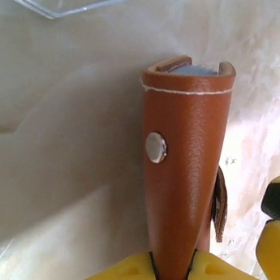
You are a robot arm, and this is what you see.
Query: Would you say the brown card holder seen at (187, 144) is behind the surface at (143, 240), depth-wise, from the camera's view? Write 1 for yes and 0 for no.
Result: 0
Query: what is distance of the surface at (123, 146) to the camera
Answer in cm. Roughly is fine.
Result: About 12 centimetres.
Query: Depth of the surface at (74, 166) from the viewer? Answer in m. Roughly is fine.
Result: Maybe 0.11 metres.
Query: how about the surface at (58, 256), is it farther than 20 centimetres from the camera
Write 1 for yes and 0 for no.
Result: 0
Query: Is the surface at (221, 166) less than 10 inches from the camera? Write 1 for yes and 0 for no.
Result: 1
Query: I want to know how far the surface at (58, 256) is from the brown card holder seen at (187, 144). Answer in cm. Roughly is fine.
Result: Looks like 7 centimetres.
